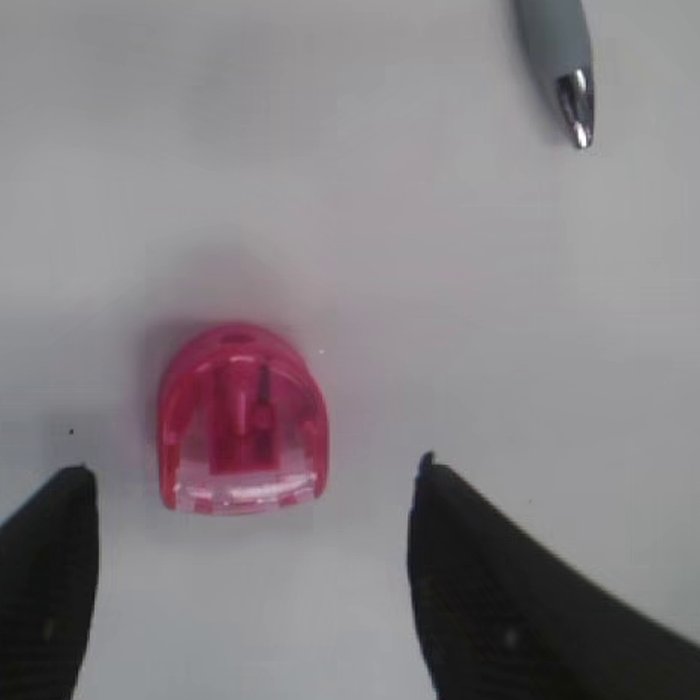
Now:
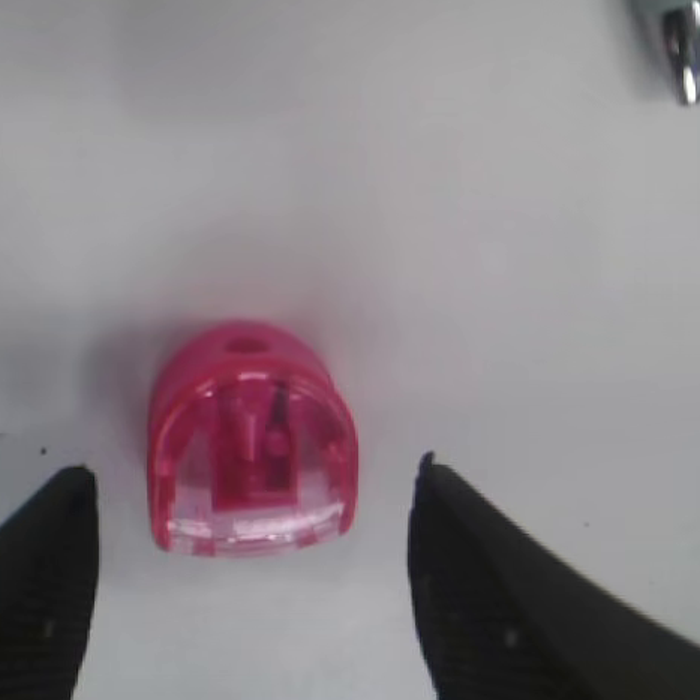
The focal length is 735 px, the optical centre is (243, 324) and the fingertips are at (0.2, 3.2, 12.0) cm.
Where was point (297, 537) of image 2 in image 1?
[279, 498]
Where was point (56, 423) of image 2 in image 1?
[84, 409]
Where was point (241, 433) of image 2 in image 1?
[233, 409]
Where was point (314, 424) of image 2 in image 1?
[292, 402]
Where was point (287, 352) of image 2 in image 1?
[270, 342]
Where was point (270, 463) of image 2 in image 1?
[257, 435]
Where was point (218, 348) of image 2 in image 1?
[215, 340]
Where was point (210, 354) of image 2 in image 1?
[208, 344]
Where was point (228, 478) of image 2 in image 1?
[223, 447]
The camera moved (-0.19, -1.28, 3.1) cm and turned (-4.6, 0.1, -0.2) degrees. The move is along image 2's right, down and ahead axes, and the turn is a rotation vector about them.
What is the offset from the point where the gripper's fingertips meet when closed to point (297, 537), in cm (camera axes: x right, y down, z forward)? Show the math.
Match in image 1: (279, 498)
Lens distortion: small
Corrected for the turn = (279, 498) rotated by (4.6, -0.1, 0.2) degrees = (277, 437)
Parallax in y = 437 − 537 = -100 px
Pixels from centre = 437 − 324 = 113 px
Depth = (focal length × move down − pixels from centre × move ahead) / parallax = (735 × (-1.28) − 113 × 3.1) / (-100) = (-940.8 − 350.3) / (-100) = -1291.1 / (-100) = 12.9 cm
Right of the camera = (x − centre x) × depth / focal length = (297 − 243) × 12.9 / 735 = 0.9 cm
Down from the camera = (y − centre y) × depth / focal length = (537 − 324) × 12.9 / 735 = 3.7 cm
From the fingertips = (right, down, depth) − fingertips = (0.9, 3.7, 12.9) − (0.2, 3.2, 12.0) = (0.7, 0.5, 0.9) cm
Would closing now pinch that exact spot? maybe
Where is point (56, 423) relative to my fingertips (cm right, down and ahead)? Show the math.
Match in image 1: (84, 409)
Lens distortion: small
Corrected for the turn = (84, 409) rotated by (4.6, -0.1, 0.2) degrees = (83, 349)
Parallax in y = 349 − 423 = -74 px
Pixels from centre = 349 − 324 = 25 px
Depth = (focal length × move down − pixels from centre × move ahead) / parallax = (735 × (-1.28) − 25 × 3.1) / (-74) = (-940.8 − 77.5) / (-74) = -1018.3 / (-74) = 13.8 cm
Right of the camera = (x − centre x) × depth / focal length = (56 − 243) × 13.8 / 735 = -3.5 cm
Down from the camera = (y − centre y) × depth / focal length = (423 − 324) × 13.8 / 735 = 1.9 cm
From the fingertips = (right, down, depth) − fingertips = (-3.5, 1.9, 13.8) − (0.2, 3.2, 12.0) = (-3.7, -1.3, 1.8) cm
Would closing now pinch that exact spot? no
